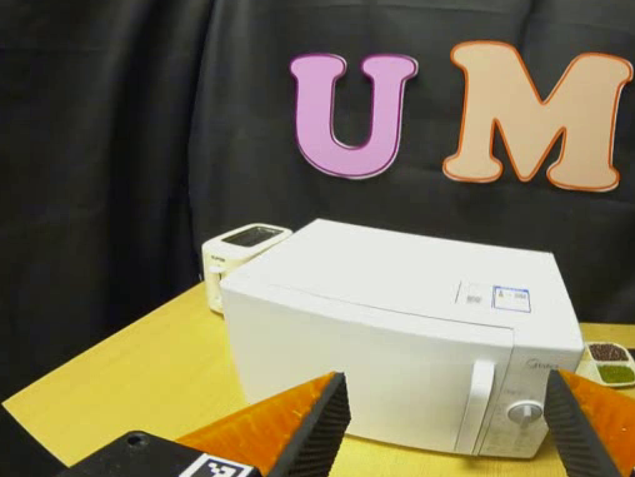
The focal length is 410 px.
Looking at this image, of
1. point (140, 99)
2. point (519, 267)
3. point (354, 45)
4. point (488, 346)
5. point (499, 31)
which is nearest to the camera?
point (488, 346)

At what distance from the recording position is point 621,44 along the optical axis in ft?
1.63

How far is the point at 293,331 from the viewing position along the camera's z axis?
0.41 metres

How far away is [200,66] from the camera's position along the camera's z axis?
0.99 meters

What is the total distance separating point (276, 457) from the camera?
95 mm

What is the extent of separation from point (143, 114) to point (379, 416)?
2.926 ft

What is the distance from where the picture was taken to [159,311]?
0.81m

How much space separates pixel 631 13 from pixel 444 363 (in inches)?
31.00

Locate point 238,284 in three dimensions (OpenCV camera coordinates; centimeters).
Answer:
(-8.9, 5.7, 43.3)

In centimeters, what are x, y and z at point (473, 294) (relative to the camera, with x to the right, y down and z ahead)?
(16.6, 7.3, 40.9)

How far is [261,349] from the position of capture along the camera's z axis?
44.1 centimetres

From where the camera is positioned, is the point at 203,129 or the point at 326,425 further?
the point at 203,129

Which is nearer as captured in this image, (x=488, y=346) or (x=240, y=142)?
(x=488, y=346)

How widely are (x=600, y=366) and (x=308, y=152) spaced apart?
31.16 inches

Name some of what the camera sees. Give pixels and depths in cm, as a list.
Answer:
- wooden table (150, 382): 58.3 cm
- white microwave (400, 332): 36.2 cm
- round knob (525, 412): 33.8 cm
- divided dish (610, 362): 53.7 cm

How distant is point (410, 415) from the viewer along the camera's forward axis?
0.40 metres

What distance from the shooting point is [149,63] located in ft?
2.81

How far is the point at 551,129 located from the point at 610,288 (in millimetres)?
393
